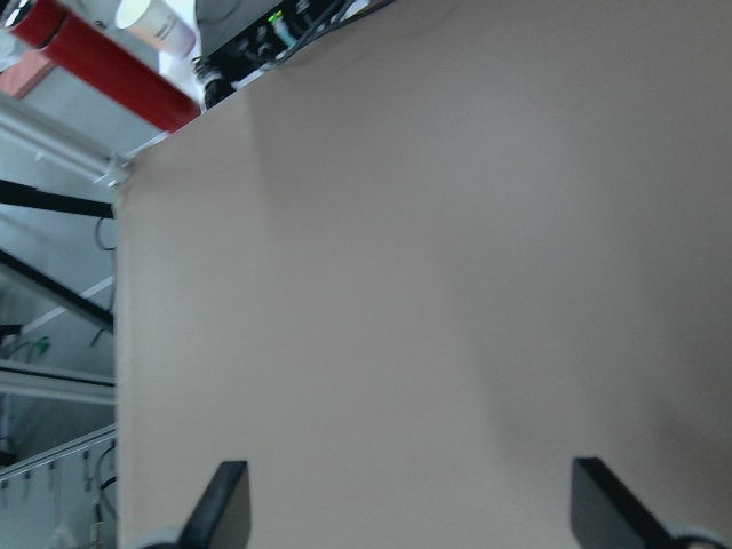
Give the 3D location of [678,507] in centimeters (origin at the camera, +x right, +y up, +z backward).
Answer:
(15.7, -11.6, -26.6)

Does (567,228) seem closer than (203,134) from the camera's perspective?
Yes

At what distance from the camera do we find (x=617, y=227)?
1.148 feet

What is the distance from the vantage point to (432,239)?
1.335 ft

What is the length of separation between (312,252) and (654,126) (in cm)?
27.1

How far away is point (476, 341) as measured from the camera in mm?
355

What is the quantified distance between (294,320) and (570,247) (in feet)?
0.692

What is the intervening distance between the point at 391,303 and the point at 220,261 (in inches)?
7.07

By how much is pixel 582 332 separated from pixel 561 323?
0.014 m

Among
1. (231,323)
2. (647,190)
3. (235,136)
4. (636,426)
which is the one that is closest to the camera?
(636,426)

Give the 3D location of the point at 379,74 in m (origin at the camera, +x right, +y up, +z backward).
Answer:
(0.012, 0.191, -0.503)

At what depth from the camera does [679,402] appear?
0.293 metres

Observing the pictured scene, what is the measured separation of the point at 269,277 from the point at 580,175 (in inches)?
10.10

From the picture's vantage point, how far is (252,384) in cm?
40.7

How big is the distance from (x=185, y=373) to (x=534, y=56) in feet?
1.276

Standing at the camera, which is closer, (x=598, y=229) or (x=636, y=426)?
(x=636, y=426)

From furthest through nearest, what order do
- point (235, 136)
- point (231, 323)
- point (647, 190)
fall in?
point (235, 136) → point (231, 323) → point (647, 190)

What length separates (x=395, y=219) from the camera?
430 mm

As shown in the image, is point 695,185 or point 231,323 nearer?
point 695,185

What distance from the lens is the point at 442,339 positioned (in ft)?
1.197

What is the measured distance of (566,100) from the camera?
41.0 cm

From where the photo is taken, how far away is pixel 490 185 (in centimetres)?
40.4

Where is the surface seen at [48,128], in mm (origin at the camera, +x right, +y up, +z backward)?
(-346, 162, -577)
